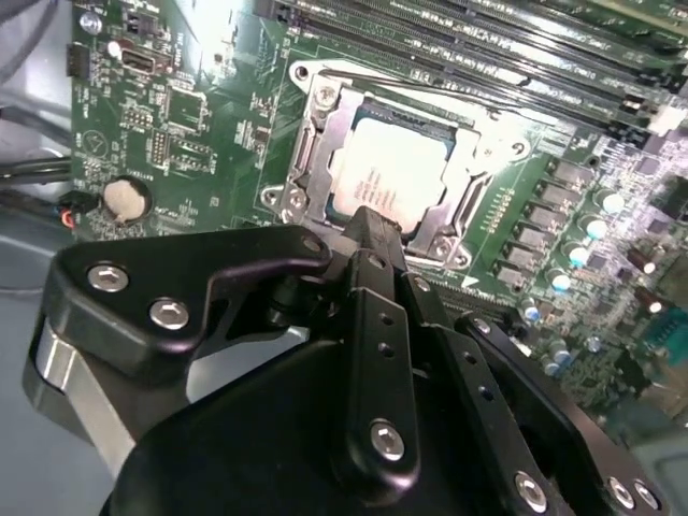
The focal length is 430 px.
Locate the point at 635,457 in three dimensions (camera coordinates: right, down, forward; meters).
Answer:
(0.127, 0.088, 0.182)

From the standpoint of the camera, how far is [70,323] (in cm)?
6.9

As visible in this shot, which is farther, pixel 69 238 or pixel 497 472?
pixel 69 238

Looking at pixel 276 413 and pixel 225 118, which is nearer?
pixel 276 413

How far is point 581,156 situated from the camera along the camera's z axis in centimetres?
17.9

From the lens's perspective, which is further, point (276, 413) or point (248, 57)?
point (248, 57)

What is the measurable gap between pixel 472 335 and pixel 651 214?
130 millimetres

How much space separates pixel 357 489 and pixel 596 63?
174 millimetres

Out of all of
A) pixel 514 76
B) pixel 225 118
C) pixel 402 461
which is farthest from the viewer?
pixel 225 118

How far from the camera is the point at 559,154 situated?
7.05 inches

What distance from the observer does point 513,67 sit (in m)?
0.17

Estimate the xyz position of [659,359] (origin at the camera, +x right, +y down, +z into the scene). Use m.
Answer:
(0.161, 0.053, 0.213)

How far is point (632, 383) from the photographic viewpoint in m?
0.21

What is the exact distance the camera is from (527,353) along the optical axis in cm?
20.5

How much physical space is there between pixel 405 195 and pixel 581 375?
0.14m

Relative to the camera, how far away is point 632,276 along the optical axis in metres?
0.20

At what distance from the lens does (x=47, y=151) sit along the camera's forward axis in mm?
219

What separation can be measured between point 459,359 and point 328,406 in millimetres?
34

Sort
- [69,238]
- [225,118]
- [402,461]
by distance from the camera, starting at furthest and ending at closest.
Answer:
[69,238] → [225,118] → [402,461]

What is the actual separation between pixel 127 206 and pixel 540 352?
0.22 m

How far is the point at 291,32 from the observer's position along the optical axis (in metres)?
0.17

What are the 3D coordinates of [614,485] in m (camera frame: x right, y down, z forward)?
(0.052, 0.044, 0.081)

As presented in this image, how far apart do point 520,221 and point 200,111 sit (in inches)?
5.98
